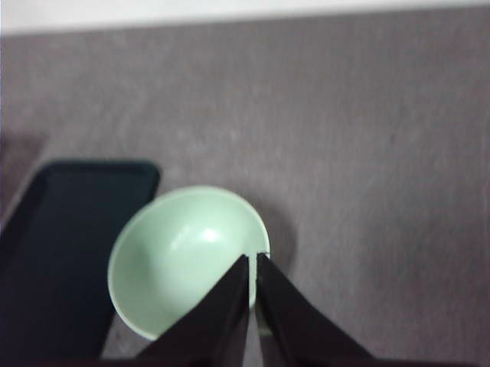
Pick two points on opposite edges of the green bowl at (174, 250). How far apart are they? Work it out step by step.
True size ≈ 13.9 cm
Edges: (108, 284), (266, 230)
Apparent size = sqrt((266 - 108)^2 + (284 - 230)^2) = 167 px
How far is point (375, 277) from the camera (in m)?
0.313
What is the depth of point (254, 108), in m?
0.458
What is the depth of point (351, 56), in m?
0.490
